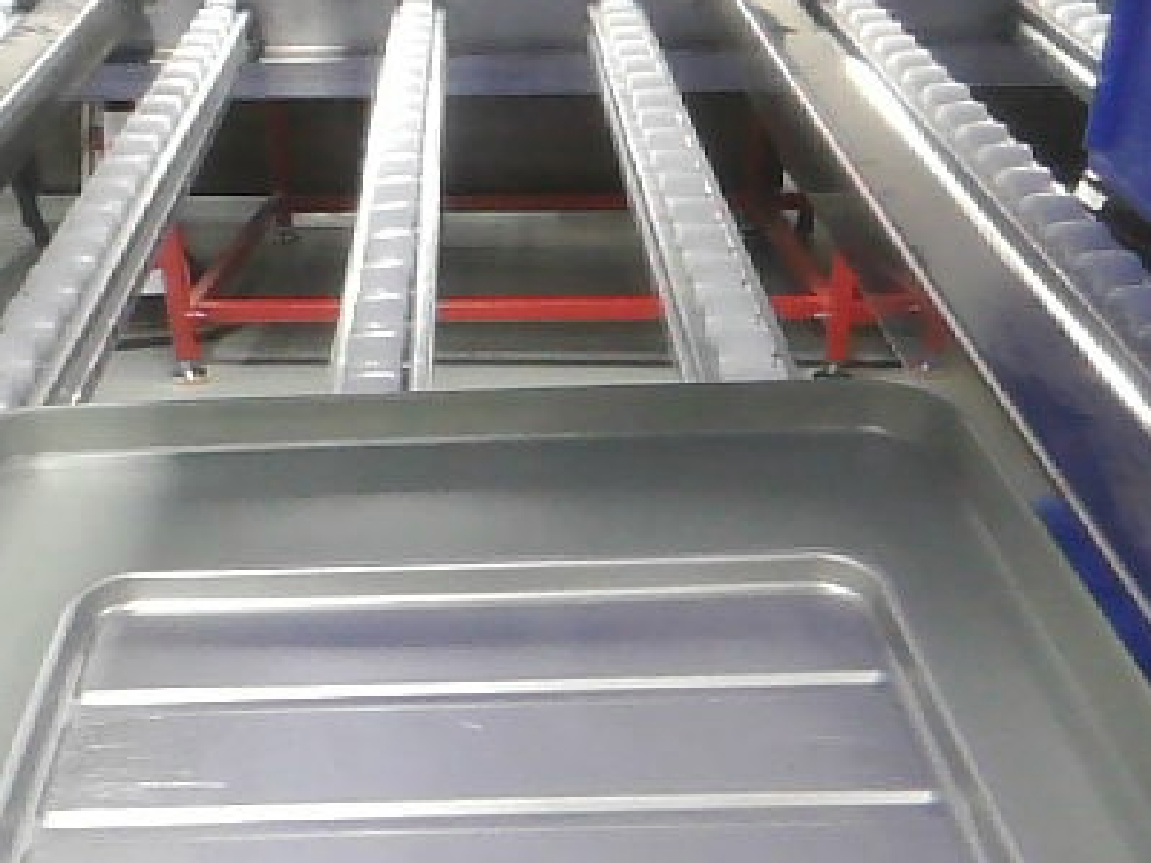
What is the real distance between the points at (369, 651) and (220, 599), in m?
0.051
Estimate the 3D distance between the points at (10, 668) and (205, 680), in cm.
6.0
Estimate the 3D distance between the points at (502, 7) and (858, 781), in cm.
89.1
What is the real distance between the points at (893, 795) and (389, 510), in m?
0.188
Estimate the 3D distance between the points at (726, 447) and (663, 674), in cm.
13.2
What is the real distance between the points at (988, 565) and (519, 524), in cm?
14.3
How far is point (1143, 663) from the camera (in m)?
0.364
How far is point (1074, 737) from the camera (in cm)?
36.6
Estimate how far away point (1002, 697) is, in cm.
38.0
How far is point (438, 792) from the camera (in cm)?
34.8
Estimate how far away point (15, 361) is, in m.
0.573
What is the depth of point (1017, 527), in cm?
42.6
